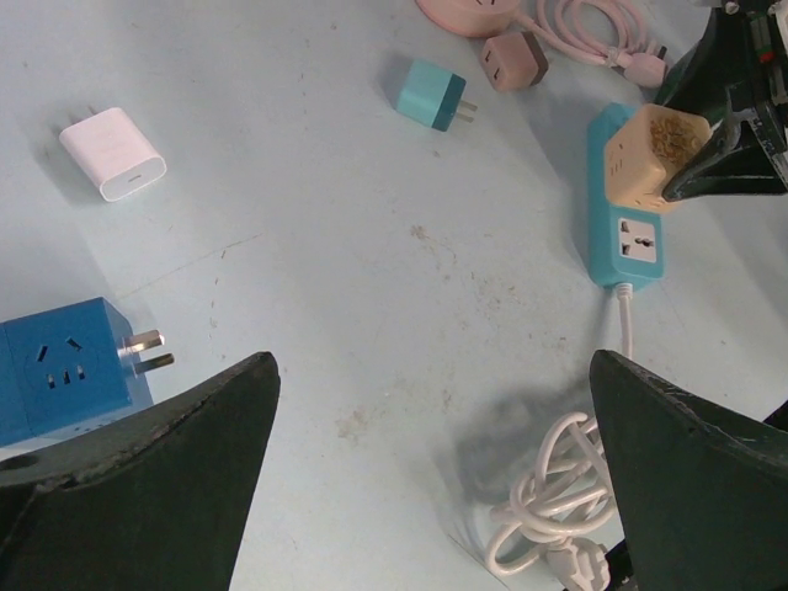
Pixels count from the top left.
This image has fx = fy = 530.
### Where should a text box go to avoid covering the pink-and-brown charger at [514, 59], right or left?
left

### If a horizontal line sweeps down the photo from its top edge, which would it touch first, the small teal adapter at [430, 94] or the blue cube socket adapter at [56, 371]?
the small teal adapter

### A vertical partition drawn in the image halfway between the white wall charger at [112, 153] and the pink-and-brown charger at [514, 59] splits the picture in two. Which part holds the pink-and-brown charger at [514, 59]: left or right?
right

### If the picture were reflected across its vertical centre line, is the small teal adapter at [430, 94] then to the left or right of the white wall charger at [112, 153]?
left

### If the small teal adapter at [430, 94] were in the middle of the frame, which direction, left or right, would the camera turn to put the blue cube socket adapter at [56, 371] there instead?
left

